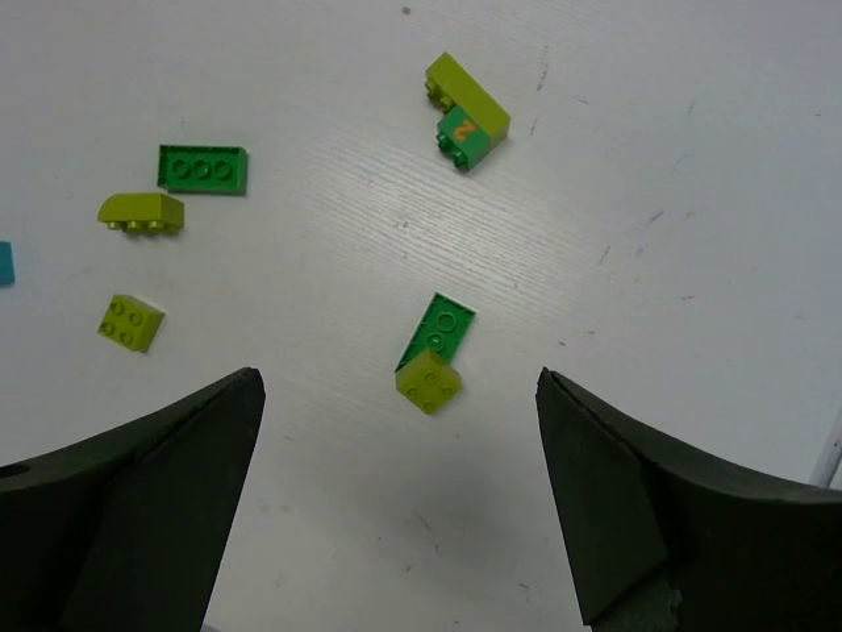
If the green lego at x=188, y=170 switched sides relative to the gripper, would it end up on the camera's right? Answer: Yes.
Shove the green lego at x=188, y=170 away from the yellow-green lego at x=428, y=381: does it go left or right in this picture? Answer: Left.
